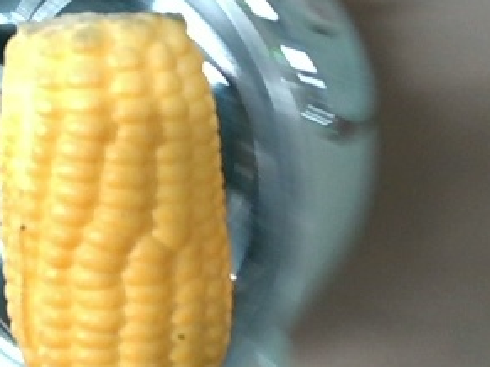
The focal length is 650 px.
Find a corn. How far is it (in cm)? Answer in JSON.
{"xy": [113, 229], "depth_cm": 11.3}
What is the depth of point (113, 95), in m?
0.110
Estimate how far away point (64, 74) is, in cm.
11.0
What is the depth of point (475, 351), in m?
0.353
